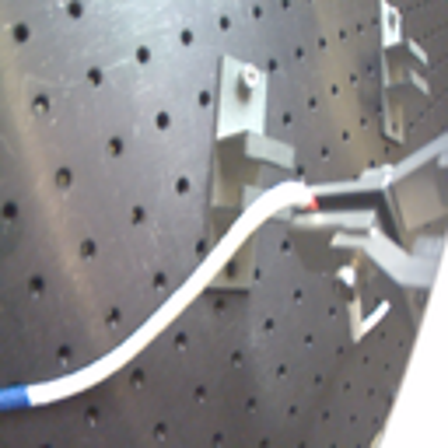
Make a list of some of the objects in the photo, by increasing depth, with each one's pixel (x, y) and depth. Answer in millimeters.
metal bracket: [243, 145], 157 mm
metal bracket: [400, 57], 262 mm

